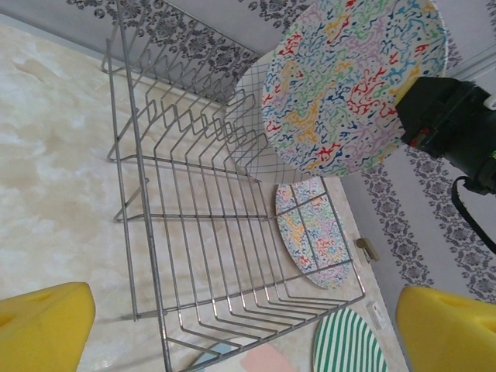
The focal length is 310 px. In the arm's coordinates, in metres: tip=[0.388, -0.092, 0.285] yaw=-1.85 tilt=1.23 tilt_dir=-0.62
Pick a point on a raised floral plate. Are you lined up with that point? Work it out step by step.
Raised floral plate: at (349, 86)
Spot straight below the gripper: (22, 368)
Gap right in the image ~ 0.179 m
Gap up in the image ~ 0.294 m
Image right, in the arm's axes = (cos(yaw), sin(yaw)) = (cos(-1.85), sin(-1.85)) = (-0.276, -0.961)
Image up, in the arm's axes = (-sin(yaw), cos(yaw)) = (0.961, -0.276)
Move = gap right * image right + gap up * image up = 0.179 * (-0.276, -0.961) + 0.294 * (0.961, -0.276) = (0.233, -0.253) m
Goal = tip + move = (0.388, -0.092) + (0.233, -0.253) = (0.621, -0.345) m
Distance to move = sqrt(0.233**2 + (-0.253)**2) = 0.344 m
Lined up (within 0.02 m)? 0.344 >= 0.02, so no
